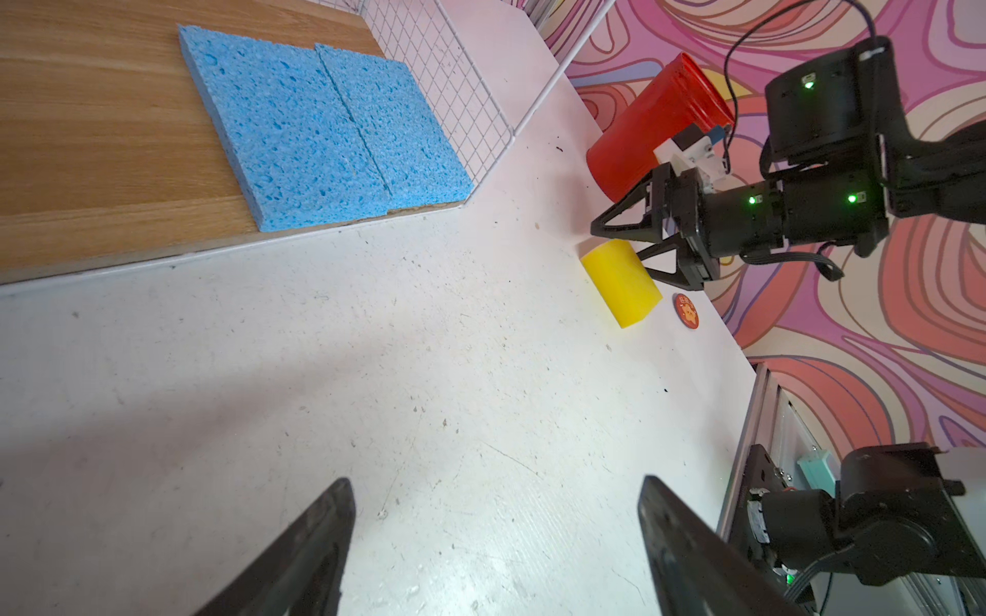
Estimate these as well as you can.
What is the position of the yellow sponge in centimeters, measured from the camera along the axes x forward, y left, z up?
(36.3, -13.8, 1.2)
Measured from the camera, what are the coordinates of the round red-orange disc along x forward, y left, z up? Please use centimeters.
(47.2, -25.9, -1.2)
